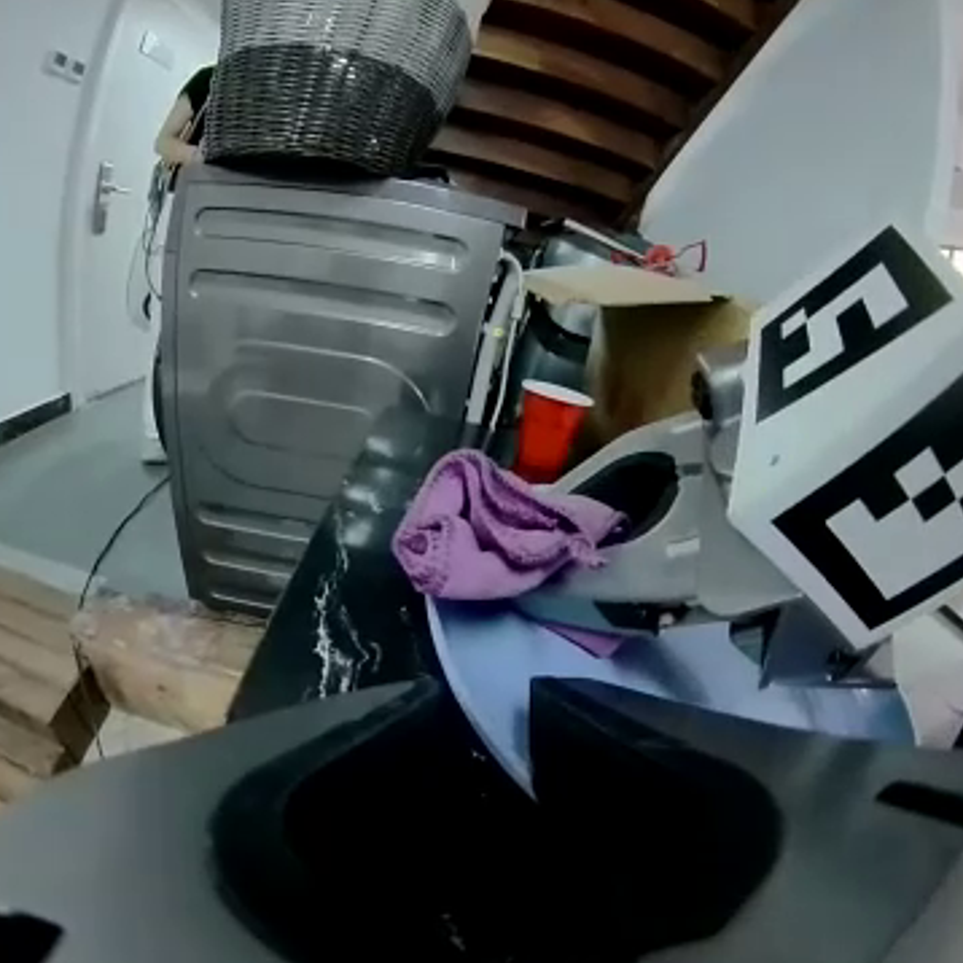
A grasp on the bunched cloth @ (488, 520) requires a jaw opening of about 2.4 in.
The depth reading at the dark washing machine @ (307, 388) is 23.2 in.
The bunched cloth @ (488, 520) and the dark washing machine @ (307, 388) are 21.9 in apart.
